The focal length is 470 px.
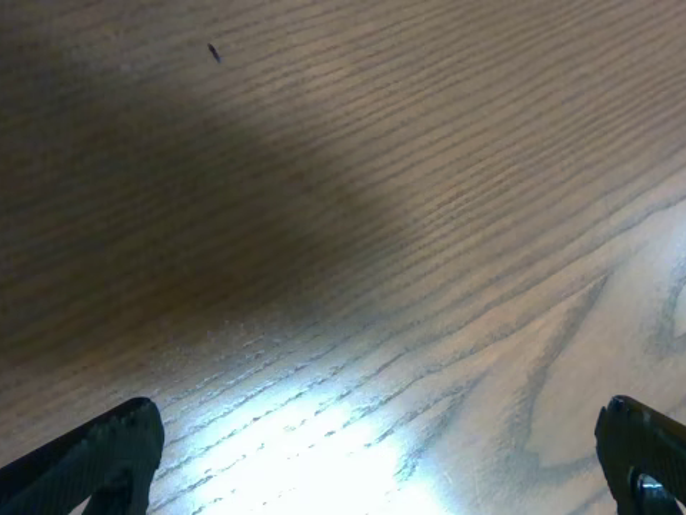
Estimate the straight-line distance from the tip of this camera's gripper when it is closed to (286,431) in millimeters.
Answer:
67

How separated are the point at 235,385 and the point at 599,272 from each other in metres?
0.157

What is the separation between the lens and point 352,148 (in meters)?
0.164

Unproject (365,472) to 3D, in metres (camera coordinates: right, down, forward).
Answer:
(0.008, 0.074, 0.160)

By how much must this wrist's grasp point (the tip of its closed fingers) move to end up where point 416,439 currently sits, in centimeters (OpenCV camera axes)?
(2.0, 3.2, 7.1)

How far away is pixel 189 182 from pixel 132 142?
0.019 metres

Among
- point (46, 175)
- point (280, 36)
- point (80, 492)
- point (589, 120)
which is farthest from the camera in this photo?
point (589, 120)

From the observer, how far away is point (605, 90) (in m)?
0.201

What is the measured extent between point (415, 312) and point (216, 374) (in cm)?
7.0

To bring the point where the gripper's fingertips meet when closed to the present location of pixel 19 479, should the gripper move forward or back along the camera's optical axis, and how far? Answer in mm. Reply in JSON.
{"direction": "back", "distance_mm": 30}

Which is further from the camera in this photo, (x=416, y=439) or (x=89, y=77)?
(x=416, y=439)

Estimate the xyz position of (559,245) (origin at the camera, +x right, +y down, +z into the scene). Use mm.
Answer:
(92, -5, 189)

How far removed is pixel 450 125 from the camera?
176 millimetres

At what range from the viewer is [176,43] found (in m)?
0.148

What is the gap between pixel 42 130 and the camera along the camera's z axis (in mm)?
137

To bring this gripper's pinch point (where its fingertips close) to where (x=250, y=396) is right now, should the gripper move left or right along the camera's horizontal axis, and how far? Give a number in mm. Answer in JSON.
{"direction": "left", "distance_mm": 36}

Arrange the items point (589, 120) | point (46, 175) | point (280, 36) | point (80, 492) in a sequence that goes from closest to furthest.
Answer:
point (80, 492) → point (46, 175) → point (280, 36) → point (589, 120)

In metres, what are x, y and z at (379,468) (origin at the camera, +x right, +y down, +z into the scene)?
(0.013, 0.074, 0.161)

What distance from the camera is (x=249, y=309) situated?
0.151 metres

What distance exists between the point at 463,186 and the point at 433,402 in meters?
0.082

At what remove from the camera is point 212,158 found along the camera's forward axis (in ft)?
0.492

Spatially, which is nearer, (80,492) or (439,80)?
(80,492)

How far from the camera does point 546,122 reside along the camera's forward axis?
0.624 ft

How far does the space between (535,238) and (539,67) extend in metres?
0.073

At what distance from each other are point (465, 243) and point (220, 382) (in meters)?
0.099

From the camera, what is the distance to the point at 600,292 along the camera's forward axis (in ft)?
0.640

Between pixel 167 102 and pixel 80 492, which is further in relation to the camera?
pixel 167 102
